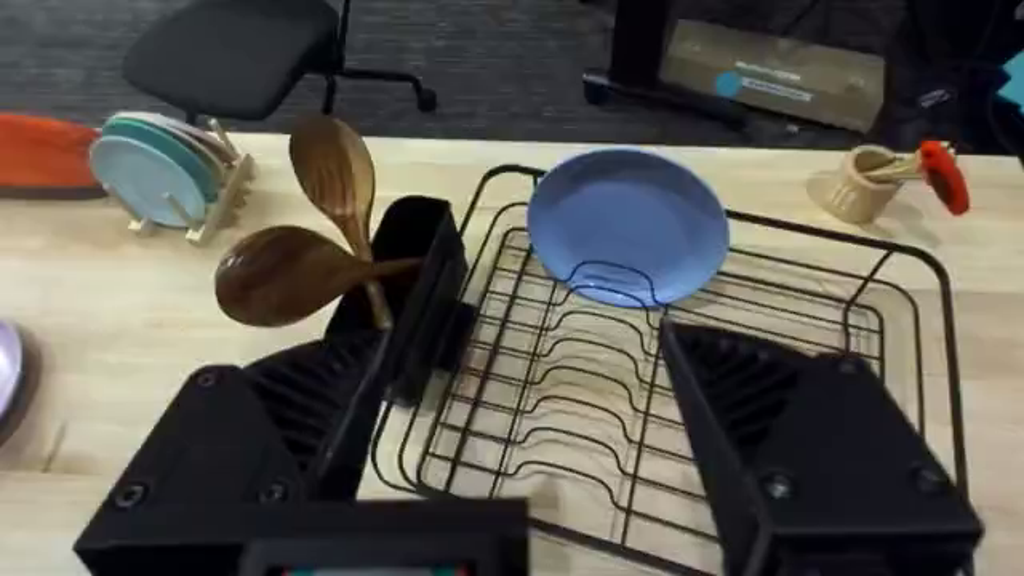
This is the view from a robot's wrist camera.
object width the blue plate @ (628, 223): 17.4 centimeters
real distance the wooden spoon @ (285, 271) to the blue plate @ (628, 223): 30.0 centimeters
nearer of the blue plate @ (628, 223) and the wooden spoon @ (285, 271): The wooden spoon
